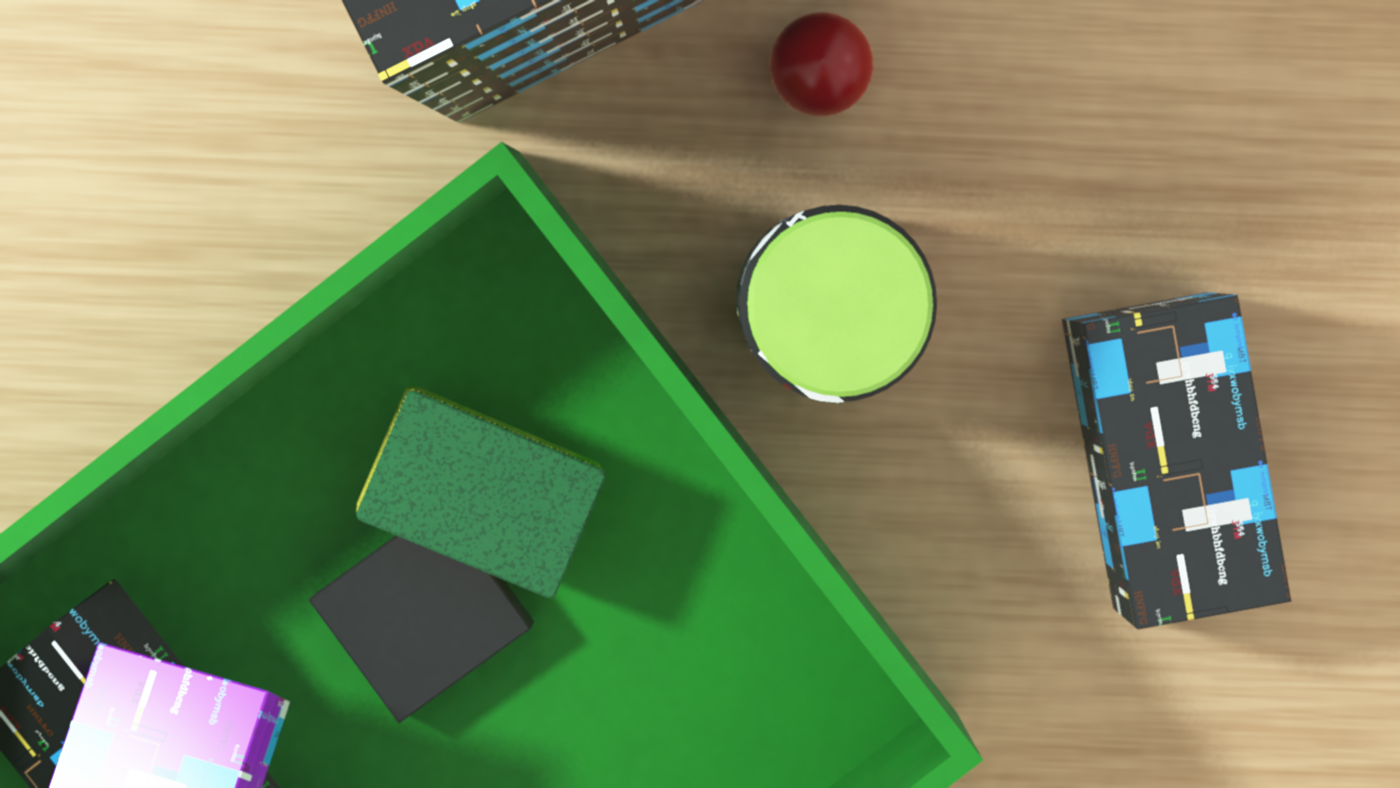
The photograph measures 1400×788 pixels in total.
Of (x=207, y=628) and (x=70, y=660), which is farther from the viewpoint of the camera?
(x=207, y=628)

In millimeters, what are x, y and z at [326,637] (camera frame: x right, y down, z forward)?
(-157, 103, 1298)

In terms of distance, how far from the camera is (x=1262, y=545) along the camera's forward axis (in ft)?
4.018

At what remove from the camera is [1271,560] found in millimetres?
1225

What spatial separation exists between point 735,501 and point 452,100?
229mm

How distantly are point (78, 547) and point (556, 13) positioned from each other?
388mm

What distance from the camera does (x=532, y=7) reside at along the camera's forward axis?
0.982 metres

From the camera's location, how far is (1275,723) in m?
1.303

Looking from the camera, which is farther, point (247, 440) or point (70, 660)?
point (247, 440)

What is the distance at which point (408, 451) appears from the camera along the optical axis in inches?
48.44

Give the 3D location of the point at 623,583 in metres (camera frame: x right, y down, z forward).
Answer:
(-0.032, 0.080, 1.297)

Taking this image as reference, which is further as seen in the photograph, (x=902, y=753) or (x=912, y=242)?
(x=902, y=753)

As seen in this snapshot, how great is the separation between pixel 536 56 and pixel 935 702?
28.9 centimetres

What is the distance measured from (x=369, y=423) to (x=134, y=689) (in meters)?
0.167

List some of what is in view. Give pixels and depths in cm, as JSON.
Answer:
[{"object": "jar", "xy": [837, 302], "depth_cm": 115.5}, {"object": "box", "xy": [418, 621], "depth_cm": 127.1}]

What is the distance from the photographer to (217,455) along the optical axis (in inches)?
50.97

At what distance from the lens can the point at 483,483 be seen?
1235mm

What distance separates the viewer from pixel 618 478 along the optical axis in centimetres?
129.5
